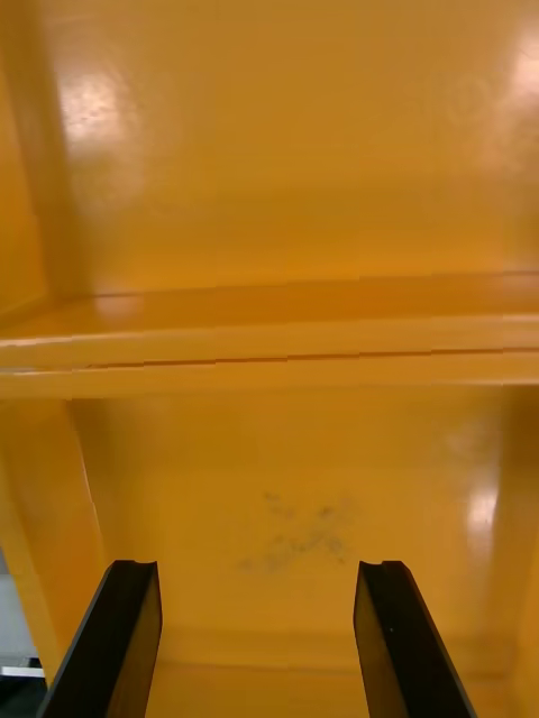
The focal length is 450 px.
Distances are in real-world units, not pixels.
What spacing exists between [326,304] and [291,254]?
0.04 meters

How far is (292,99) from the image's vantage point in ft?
0.69

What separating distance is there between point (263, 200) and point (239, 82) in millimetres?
55

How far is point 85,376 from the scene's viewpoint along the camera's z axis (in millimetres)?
199

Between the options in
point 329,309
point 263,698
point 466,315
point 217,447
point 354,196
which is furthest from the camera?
point 263,698

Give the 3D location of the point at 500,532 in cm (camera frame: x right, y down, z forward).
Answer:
(15.8, 11.5, 28.9)

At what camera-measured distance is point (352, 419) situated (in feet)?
0.88

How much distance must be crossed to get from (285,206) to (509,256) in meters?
0.12

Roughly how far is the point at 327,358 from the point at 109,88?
170mm

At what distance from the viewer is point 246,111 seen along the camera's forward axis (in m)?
0.21

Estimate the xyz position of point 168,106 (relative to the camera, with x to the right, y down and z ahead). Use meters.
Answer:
(-0.045, -0.124, 0.216)

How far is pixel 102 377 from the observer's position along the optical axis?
199mm

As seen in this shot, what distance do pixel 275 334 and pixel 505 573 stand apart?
252 millimetres

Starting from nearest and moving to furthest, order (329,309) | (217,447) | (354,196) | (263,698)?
(329,309)
(354,196)
(217,447)
(263,698)

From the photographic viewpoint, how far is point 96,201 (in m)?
0.23

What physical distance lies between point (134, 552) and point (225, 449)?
0.370 ft

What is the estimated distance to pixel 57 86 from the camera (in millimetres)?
217

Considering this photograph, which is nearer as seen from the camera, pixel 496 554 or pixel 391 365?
pixel 391 365

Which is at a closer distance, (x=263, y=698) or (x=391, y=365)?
(x=391, y=365)

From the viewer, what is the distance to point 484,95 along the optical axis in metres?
0.20

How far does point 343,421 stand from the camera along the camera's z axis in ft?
0.88

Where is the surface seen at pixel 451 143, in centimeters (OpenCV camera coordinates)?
(9.3, -10.4, 21.2)

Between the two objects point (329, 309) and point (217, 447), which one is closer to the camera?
point (329, 309)
